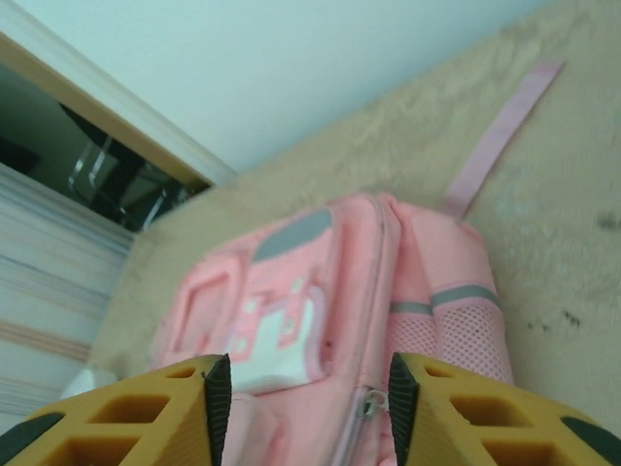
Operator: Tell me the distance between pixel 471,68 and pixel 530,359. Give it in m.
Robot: 0.312 m
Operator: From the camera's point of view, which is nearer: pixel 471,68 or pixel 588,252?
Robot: Pixel 588,252
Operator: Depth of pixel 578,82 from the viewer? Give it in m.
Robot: 0.328 m
